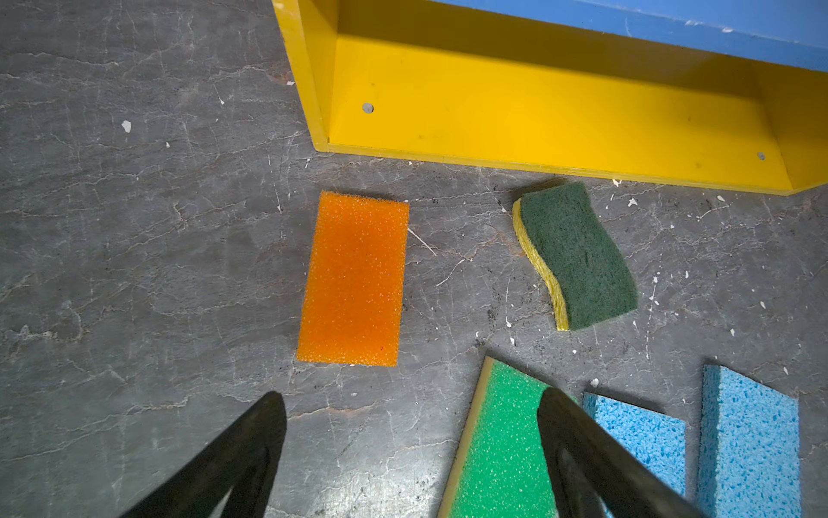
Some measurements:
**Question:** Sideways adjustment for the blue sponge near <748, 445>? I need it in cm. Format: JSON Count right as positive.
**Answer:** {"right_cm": 26.6}

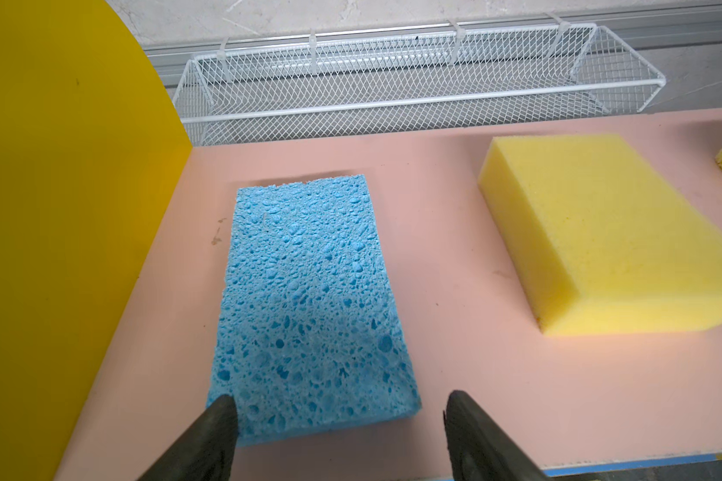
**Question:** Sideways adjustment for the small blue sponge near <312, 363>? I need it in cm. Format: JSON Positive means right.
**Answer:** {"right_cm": -1.1}

